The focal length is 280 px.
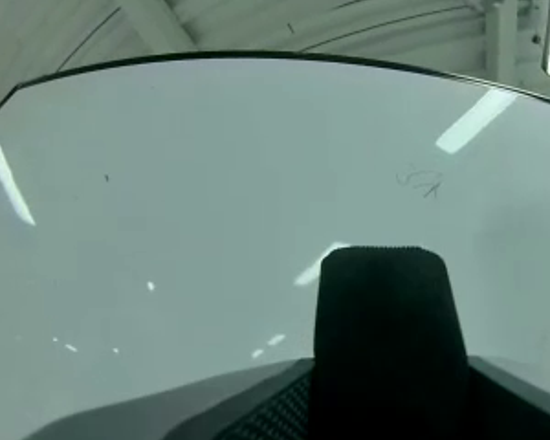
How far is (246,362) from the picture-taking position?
157mm

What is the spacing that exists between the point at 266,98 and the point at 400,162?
0.16 meters

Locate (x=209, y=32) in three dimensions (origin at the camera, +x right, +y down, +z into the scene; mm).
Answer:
(-385, -916, 1322)

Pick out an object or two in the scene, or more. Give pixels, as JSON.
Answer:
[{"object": "eraser", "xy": [391, 404]}]

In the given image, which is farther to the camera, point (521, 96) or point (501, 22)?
point (501, 22)

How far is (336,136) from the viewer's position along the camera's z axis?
255 millimetres

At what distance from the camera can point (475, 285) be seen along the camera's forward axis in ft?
0.52

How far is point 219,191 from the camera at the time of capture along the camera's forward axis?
0.754 feet

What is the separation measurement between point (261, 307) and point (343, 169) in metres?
0.13

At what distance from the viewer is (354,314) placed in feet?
0.31

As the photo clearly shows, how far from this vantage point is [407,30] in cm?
109.6

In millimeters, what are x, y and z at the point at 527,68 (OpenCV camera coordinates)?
(1340, -936, 1020)

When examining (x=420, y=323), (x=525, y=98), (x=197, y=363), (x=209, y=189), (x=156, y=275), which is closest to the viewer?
(x=420, y=323)

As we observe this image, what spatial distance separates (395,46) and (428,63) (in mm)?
210

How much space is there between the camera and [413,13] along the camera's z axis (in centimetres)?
102.3

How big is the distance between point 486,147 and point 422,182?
113 mm

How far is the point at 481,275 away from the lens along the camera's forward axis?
16.0 cm

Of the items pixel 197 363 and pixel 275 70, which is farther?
pixel 275 70
